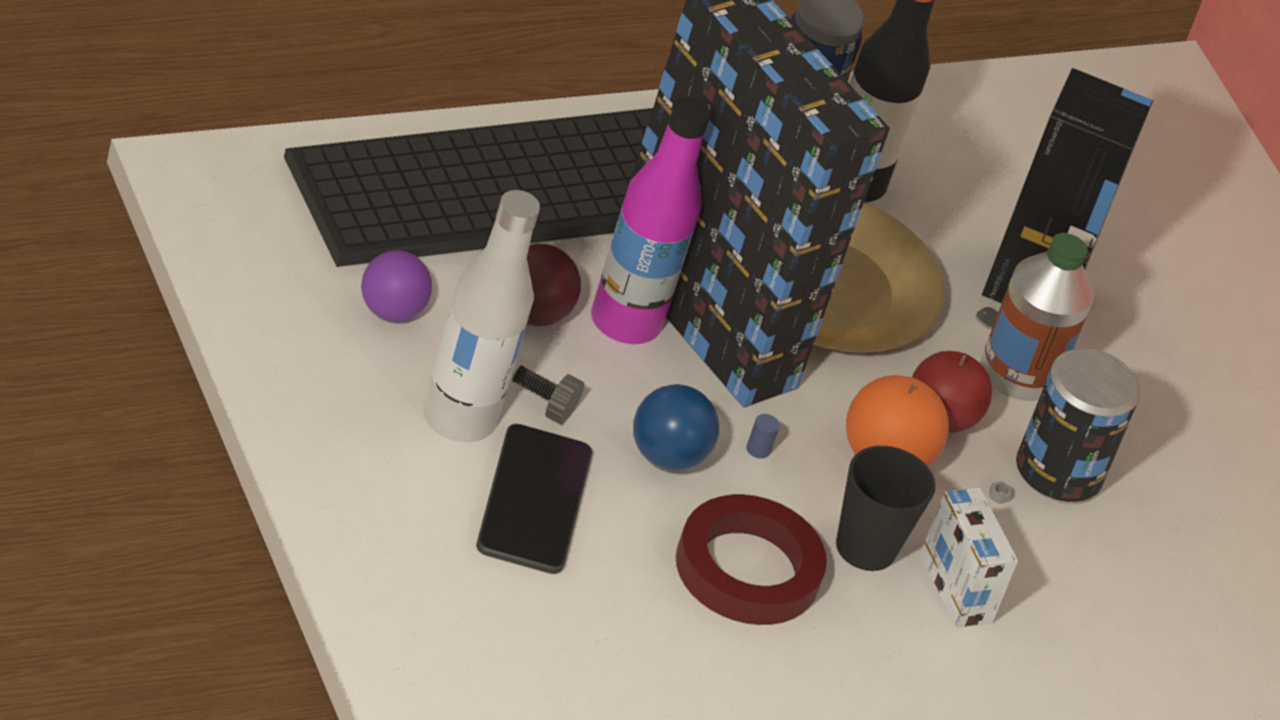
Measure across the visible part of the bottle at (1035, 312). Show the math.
Actual size ≈ 6.7 cm
Opposite edges: (1003, 300), (1080, 331)
Size in the image = √((1080 − 1003)² + (331 − 300)²) = 83 px
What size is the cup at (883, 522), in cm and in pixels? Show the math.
Actual size ≈ 9.7 cm
Opposite edges: (875, 570), (897, 448)
Size in the image = √((897 − 875)² + (570 − 448)²) = 124 px
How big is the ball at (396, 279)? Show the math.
Actual size ≈ 5.6 cm
Opposite edges: (396, 251), (396, 321)
Size in the image = 321 − 251 = 70 px
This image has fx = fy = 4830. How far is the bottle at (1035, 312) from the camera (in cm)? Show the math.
Distance from the camera = focal length × actual size / size in the image = 4830 × 6.7 / 83 = 389.9 cm
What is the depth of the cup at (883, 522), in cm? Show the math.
Distance from the camera = focal length × actual size / size in the image = 4830 × 9.7 / 124 = 377.8 cm
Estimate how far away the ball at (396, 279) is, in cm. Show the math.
Distance from the camera = focal length × actual size / size in the image = 4830 × 5.6 / 70 = 386.4 cm
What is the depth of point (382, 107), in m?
5.323
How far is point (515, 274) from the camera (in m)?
3.680
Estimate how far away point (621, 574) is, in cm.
372.4
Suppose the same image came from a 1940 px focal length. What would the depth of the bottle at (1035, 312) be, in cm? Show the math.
Distance from the camera = focal length × actual size / size in the image = 1940 × 6.7 / 83 = 156.6 cm
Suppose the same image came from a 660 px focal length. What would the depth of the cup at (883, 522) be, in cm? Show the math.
Distance from the camera = focal length × actual size / size in the image = 660 × 9.7 / 124 = 51.6 cm
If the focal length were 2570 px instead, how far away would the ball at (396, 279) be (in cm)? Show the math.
Distance from the camera = focal length × actual size / size in the image = 2570 × 5.6 / 70 = 205.6 cm
